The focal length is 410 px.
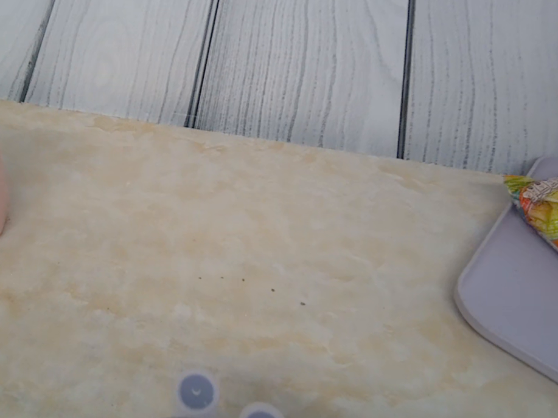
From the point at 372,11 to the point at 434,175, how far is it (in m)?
0.155

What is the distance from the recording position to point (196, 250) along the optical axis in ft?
1.038

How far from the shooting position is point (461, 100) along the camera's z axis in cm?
45.2

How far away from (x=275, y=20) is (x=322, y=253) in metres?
0.217

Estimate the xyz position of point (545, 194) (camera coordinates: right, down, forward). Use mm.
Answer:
(200, -9, 396)

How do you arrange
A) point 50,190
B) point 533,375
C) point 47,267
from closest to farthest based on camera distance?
point 47,267
point 533,375
point 50,190

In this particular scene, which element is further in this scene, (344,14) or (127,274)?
(344,14)

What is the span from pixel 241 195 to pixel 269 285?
0.097 metres

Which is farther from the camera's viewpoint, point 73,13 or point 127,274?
point 73,13

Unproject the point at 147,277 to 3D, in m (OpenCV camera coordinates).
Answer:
(-0.097, 0.048, 0.289)

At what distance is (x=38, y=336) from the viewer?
236mm

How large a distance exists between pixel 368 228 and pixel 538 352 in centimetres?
12.9

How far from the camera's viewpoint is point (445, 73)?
0.441 metres

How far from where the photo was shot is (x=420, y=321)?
0.314 m

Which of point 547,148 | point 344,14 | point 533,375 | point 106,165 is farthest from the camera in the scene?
point 547,148

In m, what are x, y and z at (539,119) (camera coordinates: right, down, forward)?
(0.226, -0.075, 0.462)

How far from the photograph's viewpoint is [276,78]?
0.441 meters

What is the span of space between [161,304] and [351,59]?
29.0 centimetres

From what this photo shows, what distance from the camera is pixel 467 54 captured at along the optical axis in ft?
1.419

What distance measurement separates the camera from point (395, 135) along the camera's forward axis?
0.471m

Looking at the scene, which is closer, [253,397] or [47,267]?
[253,397]

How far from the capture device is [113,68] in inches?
16.99

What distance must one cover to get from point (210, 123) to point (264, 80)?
7.1 centimetres
